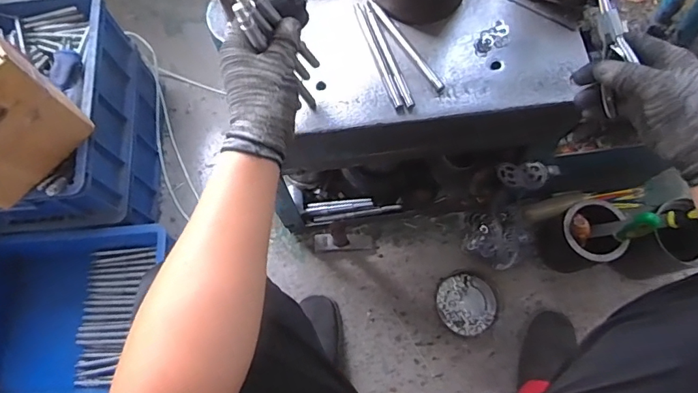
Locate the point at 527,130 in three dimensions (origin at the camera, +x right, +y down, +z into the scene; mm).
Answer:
(283, -105, 742)

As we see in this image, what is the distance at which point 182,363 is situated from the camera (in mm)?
372

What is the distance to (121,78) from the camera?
0.906 m

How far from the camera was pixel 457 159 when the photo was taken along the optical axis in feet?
2.757

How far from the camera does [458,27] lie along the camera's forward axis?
61.8cm

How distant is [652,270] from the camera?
2.854 feet

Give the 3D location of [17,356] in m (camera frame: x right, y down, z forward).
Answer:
(-0.660, 0.319, 0.929)

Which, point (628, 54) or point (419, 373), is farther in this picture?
point (419, 373)

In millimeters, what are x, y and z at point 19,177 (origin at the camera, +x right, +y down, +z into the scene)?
(-493, -29, 699)

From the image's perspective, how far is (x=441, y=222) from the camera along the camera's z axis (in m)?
0.984

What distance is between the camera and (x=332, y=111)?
23.11 inches

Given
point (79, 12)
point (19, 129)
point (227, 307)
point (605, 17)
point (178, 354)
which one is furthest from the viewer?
point (79, 12)

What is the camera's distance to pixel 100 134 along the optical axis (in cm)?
82.0

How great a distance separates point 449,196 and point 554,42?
0.377 meters

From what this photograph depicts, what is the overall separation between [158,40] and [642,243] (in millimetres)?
1149

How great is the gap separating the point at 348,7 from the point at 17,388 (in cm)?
93.6

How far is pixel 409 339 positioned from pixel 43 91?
0.739m

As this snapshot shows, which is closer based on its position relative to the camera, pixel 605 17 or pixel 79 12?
pixel 605 17

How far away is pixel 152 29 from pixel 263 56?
892 millimetres

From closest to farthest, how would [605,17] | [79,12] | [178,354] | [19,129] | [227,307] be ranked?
1. [178,354]
2. [227,307]
3. [605,17]
4. [19,129]
5. [79,12]

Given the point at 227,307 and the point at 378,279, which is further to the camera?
the point at 378,279

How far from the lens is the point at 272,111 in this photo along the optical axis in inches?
16.79

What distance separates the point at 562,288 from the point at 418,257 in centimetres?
28.9
